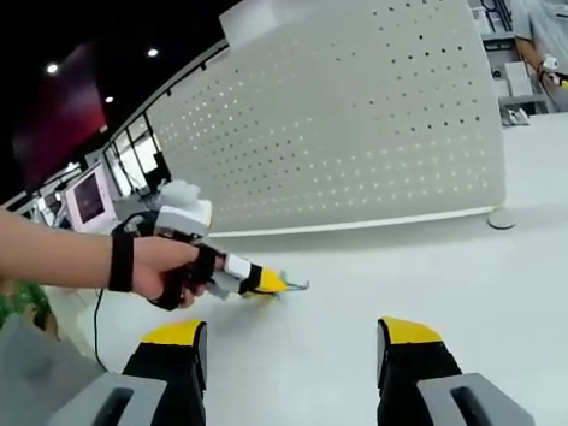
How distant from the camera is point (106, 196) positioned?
0.771m

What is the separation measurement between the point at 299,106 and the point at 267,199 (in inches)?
7.89

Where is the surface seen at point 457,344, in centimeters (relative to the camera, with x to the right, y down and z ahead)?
(15.8, 12.4, 17.1)

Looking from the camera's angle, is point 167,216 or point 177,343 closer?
point 177,343

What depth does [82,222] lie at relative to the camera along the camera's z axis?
81.4cm

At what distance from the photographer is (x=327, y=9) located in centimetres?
28.5

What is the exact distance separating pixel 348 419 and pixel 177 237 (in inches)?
10.23

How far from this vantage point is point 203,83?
44.8 centimetres

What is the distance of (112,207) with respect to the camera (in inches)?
30.46

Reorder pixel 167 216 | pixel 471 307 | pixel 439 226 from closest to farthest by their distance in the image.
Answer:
pixel 471 307
pixel 167 216
pixel 439 226

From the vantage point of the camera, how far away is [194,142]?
0.536 meters

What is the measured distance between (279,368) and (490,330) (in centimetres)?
21.6

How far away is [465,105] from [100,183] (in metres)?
1.065

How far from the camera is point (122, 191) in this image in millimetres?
5129

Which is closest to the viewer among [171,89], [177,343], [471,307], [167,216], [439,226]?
[177,343]

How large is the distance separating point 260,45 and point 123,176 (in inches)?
236.76

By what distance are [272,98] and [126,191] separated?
596.6 centimetres

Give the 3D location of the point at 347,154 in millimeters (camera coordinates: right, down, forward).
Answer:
(101, -94, 393)

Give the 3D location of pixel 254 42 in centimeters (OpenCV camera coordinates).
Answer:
(-5.3, -29.0, 36.2)

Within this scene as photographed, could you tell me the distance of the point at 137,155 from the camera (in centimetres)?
497.5

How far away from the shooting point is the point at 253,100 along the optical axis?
1.382ft

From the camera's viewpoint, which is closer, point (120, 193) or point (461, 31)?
point (461, 31)

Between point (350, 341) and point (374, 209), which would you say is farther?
point (374, 209)
